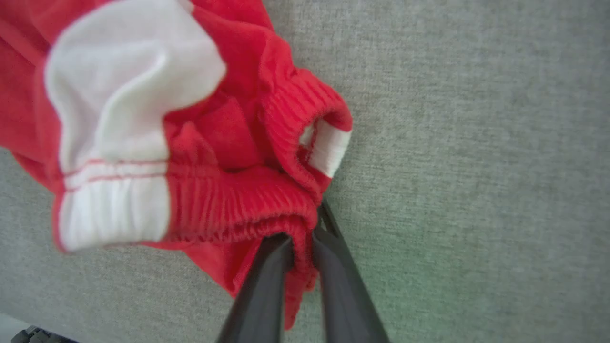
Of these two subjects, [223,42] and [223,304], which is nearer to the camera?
[223,42]

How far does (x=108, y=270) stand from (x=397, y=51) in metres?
0.171

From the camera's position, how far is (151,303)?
0.115 metres

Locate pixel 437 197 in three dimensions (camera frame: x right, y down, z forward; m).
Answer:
(0.055, 0.011, 0.095)

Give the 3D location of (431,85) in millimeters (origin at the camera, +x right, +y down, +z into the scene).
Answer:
(51, -34, 94)

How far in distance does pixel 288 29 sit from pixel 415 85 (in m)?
0.058

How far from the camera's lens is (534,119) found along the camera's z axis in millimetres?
90

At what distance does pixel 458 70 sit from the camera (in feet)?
0.303

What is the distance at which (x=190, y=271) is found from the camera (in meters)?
0.111

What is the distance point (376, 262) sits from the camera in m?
0.100

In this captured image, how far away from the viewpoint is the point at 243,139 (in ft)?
0.278

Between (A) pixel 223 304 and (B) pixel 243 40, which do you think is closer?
(B) pixel 243 40

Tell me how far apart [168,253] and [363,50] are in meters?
0.126

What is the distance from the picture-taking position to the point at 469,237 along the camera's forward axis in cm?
9.4

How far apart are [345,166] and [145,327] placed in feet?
0.431

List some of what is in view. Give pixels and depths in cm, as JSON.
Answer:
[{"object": "garment", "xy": [228, 200], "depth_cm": 6.9}]

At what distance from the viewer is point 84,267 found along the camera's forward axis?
11.8cm
